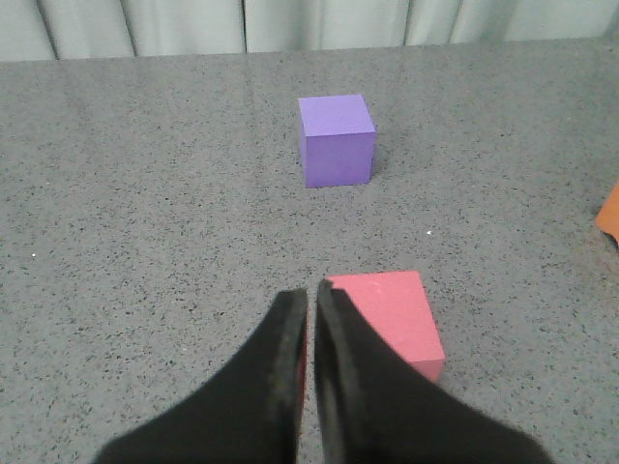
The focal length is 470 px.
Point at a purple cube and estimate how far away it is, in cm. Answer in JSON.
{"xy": [338, 132], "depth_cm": 40.5}
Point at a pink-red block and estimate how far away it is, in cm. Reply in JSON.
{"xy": [390, 299], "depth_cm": 28.6}
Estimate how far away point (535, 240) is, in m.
0.401
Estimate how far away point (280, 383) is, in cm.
7.5
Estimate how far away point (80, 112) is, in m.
0.528
